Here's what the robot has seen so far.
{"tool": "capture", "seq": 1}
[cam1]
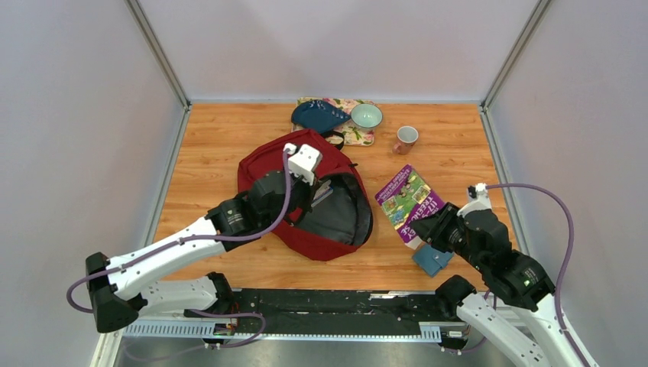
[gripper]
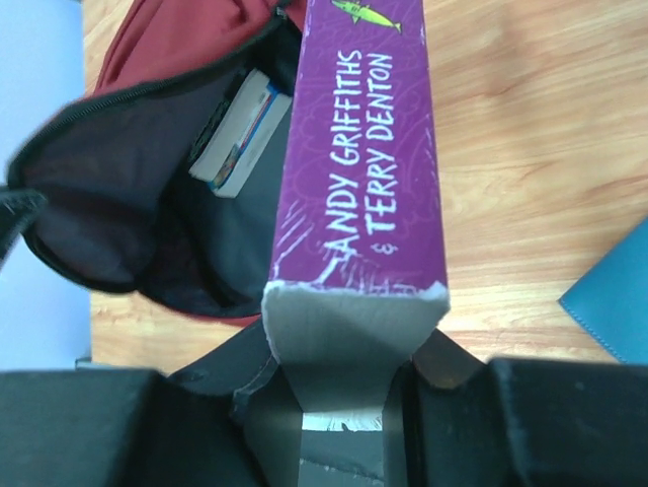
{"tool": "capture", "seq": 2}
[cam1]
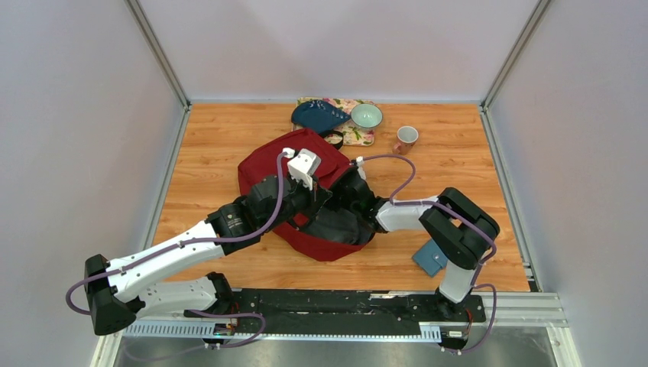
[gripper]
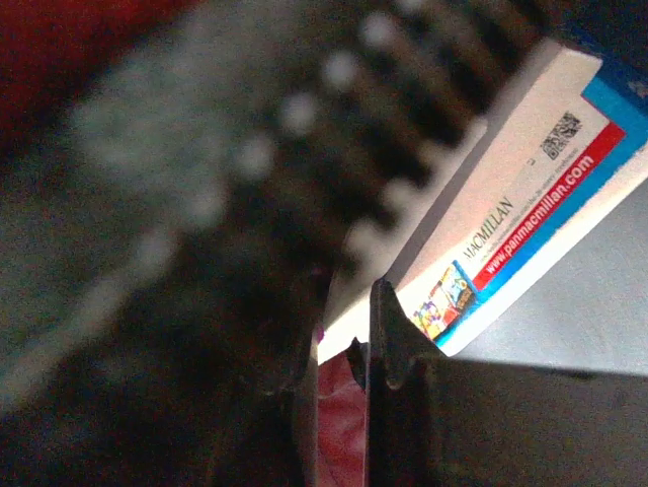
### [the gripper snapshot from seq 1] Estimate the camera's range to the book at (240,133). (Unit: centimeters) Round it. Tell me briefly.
About 41 cm from the camera.

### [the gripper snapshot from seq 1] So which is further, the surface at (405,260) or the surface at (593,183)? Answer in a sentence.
I'd go with the surface at (593,183).

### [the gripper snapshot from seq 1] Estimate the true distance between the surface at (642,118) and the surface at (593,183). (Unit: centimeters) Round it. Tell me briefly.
Approximately 5 cm.

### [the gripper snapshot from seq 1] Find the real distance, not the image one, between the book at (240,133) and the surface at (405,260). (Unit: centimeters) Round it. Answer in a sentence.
I get 38 cm.

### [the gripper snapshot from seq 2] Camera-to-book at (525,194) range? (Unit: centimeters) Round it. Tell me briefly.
12 cm or so.

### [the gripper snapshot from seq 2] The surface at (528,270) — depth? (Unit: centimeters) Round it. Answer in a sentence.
The camera is 13 cm from the surface at (528,270).

